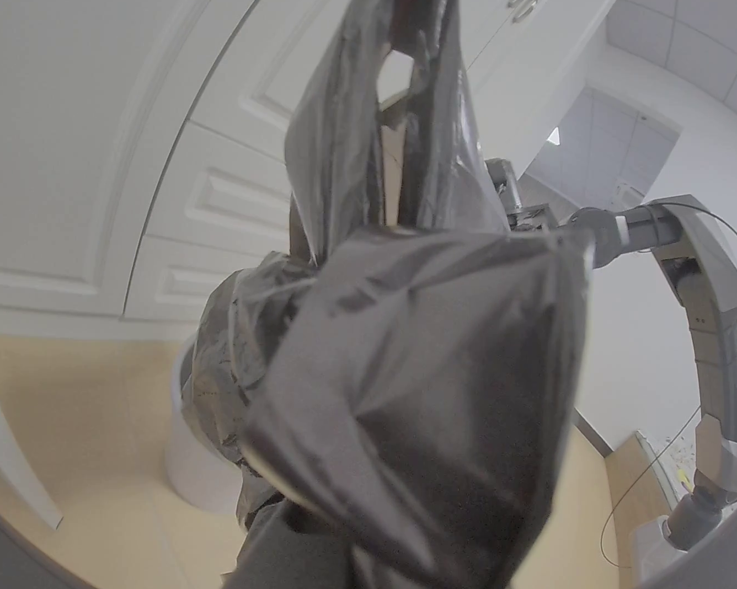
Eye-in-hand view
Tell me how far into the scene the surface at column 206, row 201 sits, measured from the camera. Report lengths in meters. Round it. I'd estimate 0.39 meters.
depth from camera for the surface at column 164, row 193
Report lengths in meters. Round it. Estimated at 0.34 meters.
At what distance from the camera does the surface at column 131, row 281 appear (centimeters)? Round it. Around 39 centimeters.
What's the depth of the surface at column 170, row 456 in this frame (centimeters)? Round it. 31 centimeters, roughly.
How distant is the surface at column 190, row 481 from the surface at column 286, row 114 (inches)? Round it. Looks like 21 inches.
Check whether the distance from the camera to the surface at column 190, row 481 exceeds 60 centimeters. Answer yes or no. no
